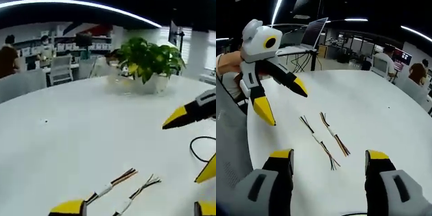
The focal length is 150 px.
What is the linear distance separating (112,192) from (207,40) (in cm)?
546.5

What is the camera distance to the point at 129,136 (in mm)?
390

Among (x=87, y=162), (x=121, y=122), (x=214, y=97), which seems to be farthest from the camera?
(x=121, y=122)

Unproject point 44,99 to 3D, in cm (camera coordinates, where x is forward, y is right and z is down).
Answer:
(76.5, -36.3, -6.2)

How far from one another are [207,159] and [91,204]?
288 mm

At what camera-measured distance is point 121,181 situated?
0.244m

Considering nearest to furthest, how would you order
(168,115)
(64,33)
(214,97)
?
(214,97) < (168,115) < (64,33)

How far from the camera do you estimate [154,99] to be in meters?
0.719

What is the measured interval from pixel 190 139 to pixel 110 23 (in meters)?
6.218

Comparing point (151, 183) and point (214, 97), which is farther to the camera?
point (151, 183)

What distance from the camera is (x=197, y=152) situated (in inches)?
11.95

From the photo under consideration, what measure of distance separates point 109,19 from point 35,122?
5.940 m

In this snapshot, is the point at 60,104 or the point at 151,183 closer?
the point at 151,183

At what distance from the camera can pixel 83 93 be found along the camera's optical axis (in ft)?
2.684

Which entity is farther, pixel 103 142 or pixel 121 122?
pixel 121 122

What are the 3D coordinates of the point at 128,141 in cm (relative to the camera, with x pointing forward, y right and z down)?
(36.8, 5.3, 8.7)

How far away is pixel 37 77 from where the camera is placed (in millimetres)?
1297

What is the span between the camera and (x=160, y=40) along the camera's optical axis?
4953 millimetres

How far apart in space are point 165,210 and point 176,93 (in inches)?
32.79

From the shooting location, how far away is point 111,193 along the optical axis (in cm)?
21.9

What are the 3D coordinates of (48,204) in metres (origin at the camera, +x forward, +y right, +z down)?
(0.197, -0.116, 0.154)

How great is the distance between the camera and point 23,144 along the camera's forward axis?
364 mm

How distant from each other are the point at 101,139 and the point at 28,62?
4.622 metres
